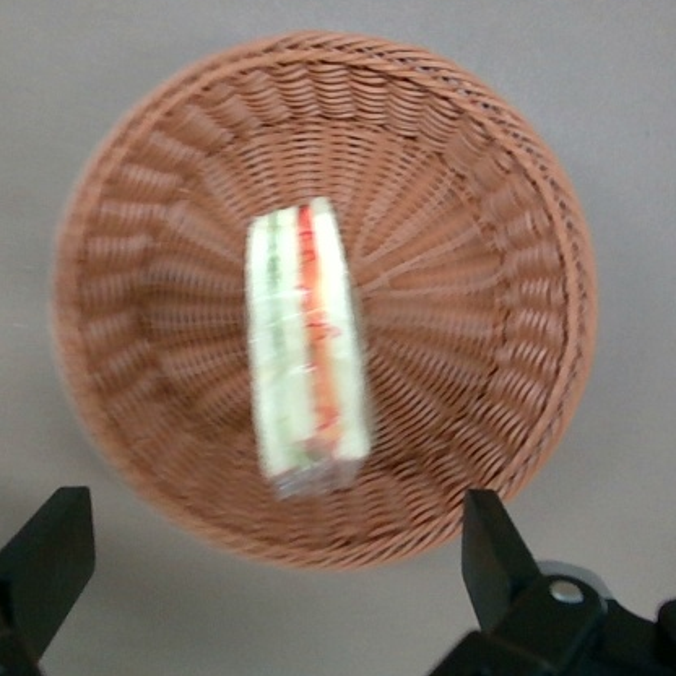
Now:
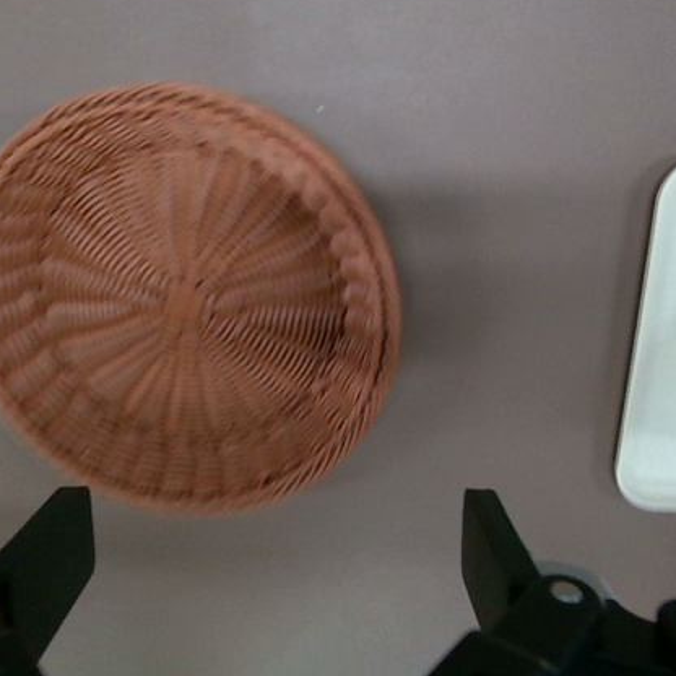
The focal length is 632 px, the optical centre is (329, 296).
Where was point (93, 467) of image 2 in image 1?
[146, 462]
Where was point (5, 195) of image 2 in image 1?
[182, 113]
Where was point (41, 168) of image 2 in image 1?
[232, 98]
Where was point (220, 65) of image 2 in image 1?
[456, 64]
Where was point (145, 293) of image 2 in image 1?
hidden
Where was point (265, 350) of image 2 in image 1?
[387, 387]
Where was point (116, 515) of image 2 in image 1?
[124, 530]
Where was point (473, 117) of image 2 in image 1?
out of view
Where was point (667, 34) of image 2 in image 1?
out of view
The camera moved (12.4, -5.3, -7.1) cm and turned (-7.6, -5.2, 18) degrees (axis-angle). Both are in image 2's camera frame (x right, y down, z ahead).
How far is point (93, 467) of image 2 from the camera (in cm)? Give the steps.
Match in image 1: (146, 462)
Lens distortion: small
With the camera's turn undone = (146, 462) rotated by (7.6, 5.2, -18) degrees = (255, 411)
Disparity in x = 255 − 93 = 162 px
Pixels from centre = 255 − 329 = -74 px
Depth = (focal length × move right − pixels from centre × move ahead) ÷ disparity = (632 × 12.4 − (-74) × (-7.1)) ÷ 162 = (7836.8 − 525.4) ÷ 162 = 7311.4 ÷ 162 = 45.1 cm
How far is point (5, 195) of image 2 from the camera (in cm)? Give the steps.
Match in image 1: (182, 113)
Lens distortion: small
With the camera's turn undone = (182, 113) rotated by (7.6, 5.2, -18) degrees = (172, 72)
Disparity in x = 172 − 5 = 167 px
Pixels from centre = 172 − 329 = -157 px
Depth = (focal length × move right − pixels from centre × move ahead) ÷ disparity = (632 × 12.4 − (-157) × (-7.1)) ÷ 167 = (7836.8 − 1114.7) ÷ 167 = 6722.1 ÷ 167 = 40.3 cm
